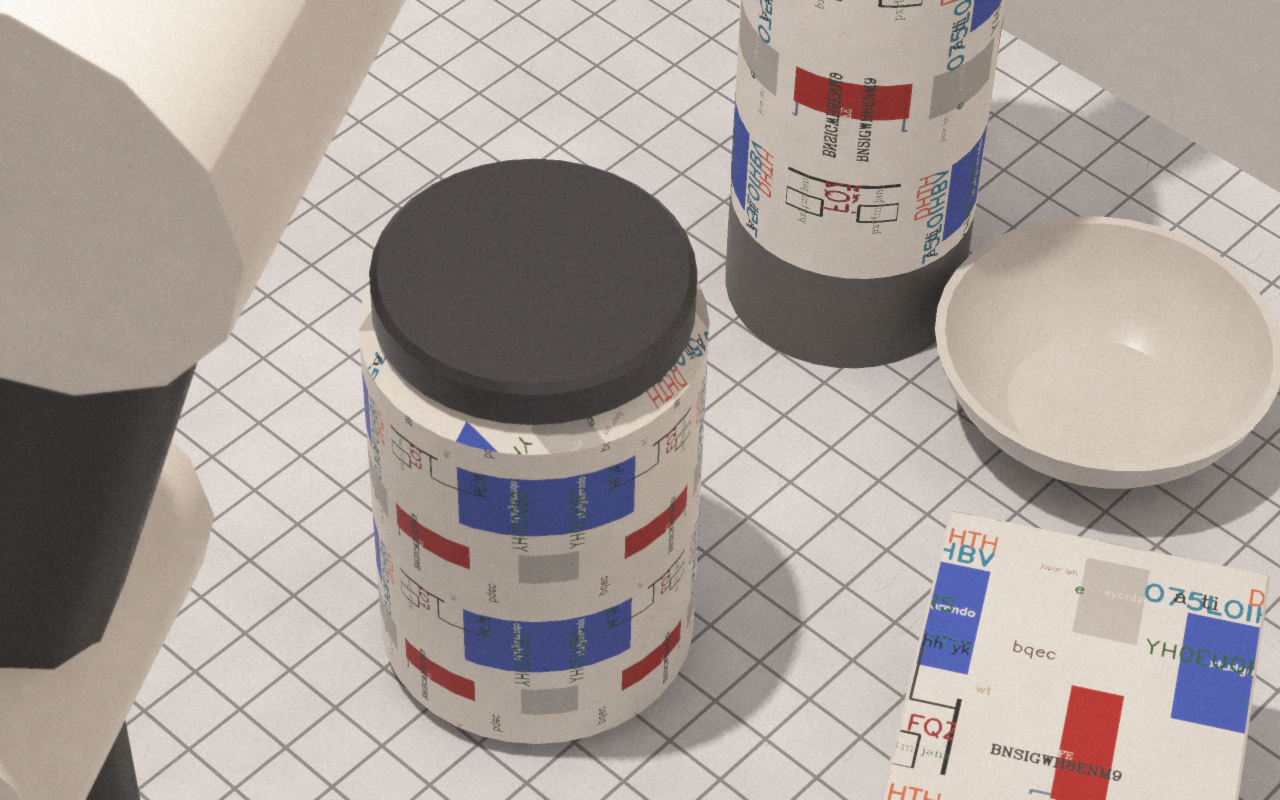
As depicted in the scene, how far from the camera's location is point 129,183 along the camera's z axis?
432 mm

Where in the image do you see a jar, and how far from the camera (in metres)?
(535, 446), 0.728 metres

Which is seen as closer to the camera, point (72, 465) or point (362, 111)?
point (72, 465)

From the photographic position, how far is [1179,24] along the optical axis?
235.2 centimetres

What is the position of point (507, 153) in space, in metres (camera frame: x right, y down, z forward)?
(-0.044, -0.081, 0.984)

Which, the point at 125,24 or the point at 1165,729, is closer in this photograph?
the point at 125,24

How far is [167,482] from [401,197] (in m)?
0.36

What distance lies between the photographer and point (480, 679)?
80.1cm

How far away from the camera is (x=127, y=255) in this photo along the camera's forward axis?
44.4 centimetres

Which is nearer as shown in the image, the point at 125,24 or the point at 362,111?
the point at 125,24

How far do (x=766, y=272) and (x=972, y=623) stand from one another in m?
0.17

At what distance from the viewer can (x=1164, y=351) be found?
92.1cm

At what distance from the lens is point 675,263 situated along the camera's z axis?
29.31 inches

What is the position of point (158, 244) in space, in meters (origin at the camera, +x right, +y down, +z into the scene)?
(-0.071, -0.023, 0.441)

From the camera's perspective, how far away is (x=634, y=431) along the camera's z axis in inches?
28.89

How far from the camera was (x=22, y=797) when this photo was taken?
22.55 inches

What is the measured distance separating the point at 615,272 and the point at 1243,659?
0.628 feet

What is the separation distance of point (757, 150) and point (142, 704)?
0.24 metres
